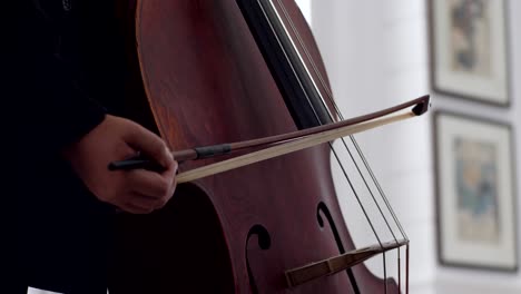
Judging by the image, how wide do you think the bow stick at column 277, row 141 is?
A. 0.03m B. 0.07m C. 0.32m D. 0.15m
A

